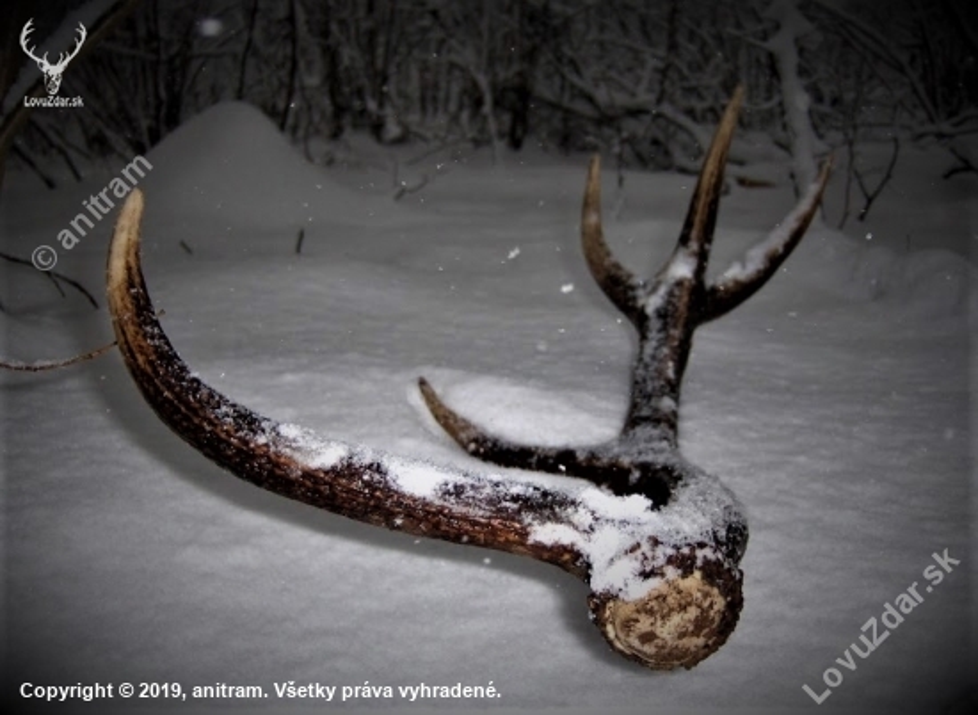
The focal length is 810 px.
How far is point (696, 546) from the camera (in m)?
0.378
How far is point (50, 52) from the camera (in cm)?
55.5
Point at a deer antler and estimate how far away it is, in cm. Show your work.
Position in the image: (536, 518)
Endpoints: (120, 347), (738, 555)
Span in pixels = √((738 − 120)² + (555 − 347)²) = 652 px
Real span ≈ 32.0 cm
Distance from the camera = focal length × real span / span in pixels = 810 × 32.0 / 652 = 39.8 cm
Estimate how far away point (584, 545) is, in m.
0.391
